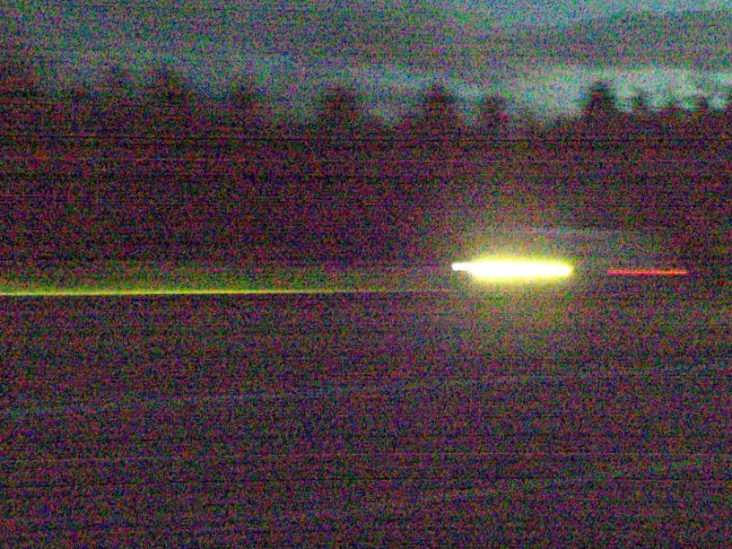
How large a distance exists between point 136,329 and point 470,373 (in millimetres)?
3462

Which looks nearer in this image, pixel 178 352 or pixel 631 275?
pixel 178 352

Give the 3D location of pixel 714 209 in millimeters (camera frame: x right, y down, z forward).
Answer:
(23399, -4188, 56434)

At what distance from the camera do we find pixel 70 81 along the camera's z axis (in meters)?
59.8

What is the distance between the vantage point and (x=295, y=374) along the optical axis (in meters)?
9.78

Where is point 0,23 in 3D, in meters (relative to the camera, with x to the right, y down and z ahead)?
(-18.55, -12.51, 49.60)

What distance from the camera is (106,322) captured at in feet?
30.9

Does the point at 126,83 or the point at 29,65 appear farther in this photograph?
the point at 126,83

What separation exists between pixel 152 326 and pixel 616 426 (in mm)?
4987

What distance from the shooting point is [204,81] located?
5380 cm

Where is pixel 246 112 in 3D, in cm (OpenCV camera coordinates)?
(-799, -1075, 6296)

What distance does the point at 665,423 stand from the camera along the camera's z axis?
7045mm

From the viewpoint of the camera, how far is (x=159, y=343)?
378 inches

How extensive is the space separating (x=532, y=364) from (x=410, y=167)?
1825 inches

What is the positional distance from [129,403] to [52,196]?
44.1 m

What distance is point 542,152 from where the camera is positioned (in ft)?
205

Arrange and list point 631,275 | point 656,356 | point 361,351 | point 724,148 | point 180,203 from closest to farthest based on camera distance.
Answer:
point 361,351, point 656,356, point 631,275, point 180,203, point 724,148

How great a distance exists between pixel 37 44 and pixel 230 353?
149 feet

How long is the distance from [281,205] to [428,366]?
152 ft

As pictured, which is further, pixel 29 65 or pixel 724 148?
pixel 724 148

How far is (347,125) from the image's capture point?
2595 inches

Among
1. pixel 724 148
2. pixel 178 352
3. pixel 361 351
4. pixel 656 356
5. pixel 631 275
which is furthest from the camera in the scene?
pixel 724 148

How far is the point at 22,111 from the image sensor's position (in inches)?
2053
